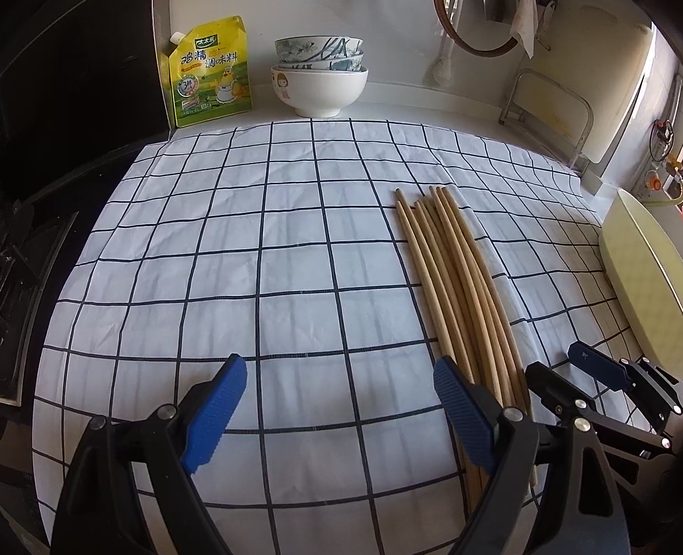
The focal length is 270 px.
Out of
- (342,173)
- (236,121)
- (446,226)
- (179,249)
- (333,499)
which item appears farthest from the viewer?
(236,121)

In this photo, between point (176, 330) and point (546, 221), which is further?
point (546, 221)

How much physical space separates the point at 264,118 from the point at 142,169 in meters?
0.187

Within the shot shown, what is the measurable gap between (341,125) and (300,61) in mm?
102

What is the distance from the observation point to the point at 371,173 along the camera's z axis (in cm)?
24.4

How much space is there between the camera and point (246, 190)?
0.215 m

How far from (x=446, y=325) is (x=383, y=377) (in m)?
0.050

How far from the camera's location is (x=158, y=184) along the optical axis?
0.705 feet

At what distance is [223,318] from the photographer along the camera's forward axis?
0.143 metres

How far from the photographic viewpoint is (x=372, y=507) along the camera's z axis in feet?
0.295

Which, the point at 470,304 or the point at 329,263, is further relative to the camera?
the point at 329,263

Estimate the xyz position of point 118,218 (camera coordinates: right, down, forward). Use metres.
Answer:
(-0.205, -0.056, 0.181)

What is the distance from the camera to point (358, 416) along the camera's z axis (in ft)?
0.388

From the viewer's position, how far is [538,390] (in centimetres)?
11.5

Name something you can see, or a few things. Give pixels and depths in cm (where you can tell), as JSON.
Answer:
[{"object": "checked cloth", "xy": [253, 276], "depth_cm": 16.3}, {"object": "metal rack", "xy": [554, 83]}, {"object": "yellow seasoning pouch", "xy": [211, 73], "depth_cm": 28.6}]

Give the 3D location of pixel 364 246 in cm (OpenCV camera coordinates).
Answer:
(1.6, -2.2, 18.6)

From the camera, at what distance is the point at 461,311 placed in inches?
6.05
